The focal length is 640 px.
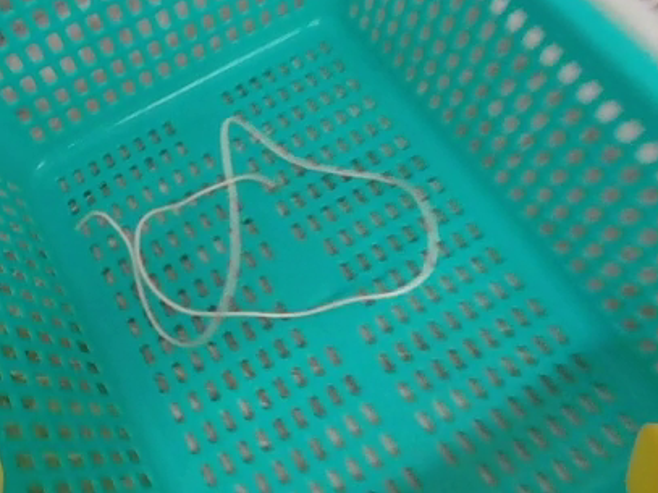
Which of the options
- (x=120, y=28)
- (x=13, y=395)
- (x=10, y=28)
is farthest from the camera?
(x=120, y=28)

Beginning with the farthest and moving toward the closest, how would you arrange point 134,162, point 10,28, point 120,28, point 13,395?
point 134,162
point 120,28
point 10,28
point 13,395

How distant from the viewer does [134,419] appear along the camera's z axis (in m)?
0.27

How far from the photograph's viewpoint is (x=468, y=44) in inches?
11.10

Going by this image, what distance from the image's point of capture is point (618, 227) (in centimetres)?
25.5

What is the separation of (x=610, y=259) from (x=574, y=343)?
4.3 cm

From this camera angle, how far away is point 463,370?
28.3 centimetres

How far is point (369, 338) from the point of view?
290 mm

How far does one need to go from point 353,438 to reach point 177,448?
0.248 feet

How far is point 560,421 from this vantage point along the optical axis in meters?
0.27

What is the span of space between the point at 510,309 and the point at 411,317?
0.147 feet

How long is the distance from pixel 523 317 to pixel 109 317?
191 mm

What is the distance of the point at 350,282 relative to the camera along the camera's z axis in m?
0.30

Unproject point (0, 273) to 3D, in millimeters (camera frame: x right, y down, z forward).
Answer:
(-130, 11, 245)

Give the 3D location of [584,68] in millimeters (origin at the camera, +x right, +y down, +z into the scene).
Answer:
(94, -66, 236)

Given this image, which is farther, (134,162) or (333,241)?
(134,162)

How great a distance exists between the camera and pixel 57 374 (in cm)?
23.9

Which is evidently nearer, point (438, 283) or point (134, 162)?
point (438, 283)

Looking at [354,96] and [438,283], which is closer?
[438,283]

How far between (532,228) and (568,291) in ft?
0.11

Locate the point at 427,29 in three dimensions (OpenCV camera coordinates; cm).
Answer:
(4.7, -10.4, 30.1)

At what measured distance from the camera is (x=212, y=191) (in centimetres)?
32.2

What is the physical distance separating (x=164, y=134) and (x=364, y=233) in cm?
12.1
